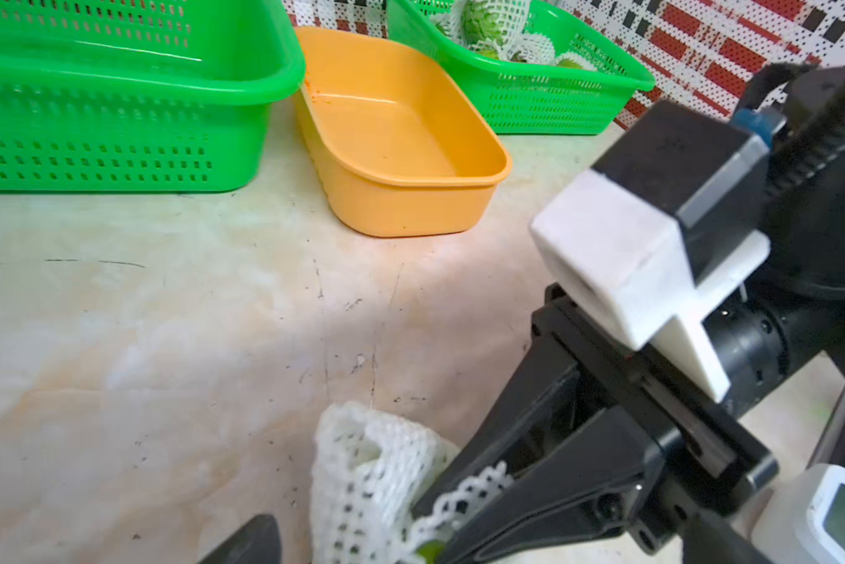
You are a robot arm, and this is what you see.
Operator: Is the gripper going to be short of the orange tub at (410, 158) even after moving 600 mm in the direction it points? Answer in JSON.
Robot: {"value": false}
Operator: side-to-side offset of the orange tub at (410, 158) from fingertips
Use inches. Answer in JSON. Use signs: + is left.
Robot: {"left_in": 2.9}
